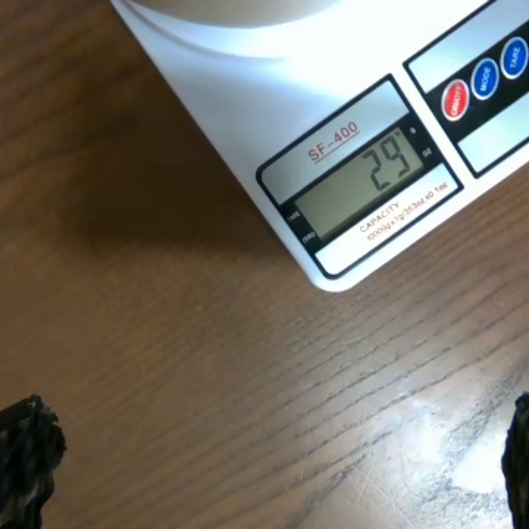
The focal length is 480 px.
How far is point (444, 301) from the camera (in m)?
0.214
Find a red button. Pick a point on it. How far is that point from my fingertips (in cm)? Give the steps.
Where the fingertips would meet: at (281, 434), depth: about 9.5 cm
Red button: at (456, 100), depth: about 19.2 cm
Ahead = object depth - fingertip depth = 19.2 - 9.5 = 9.7 cm
Right of the fingertips: about 7.0 cm
Down from the fingertips: about -10.0 cm
Distance = sqrt(ahead^2 + right^2 + down^2) = sqrt(9.7^2 + 7.0^2 + (-10.0)^2) = 15.6 cm
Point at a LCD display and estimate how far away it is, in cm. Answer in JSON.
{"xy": [363, 174], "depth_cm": 19.3}
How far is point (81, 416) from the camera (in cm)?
21.8
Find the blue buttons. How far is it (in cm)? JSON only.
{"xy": [516, 59], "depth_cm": 19.1}
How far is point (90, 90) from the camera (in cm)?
21.3
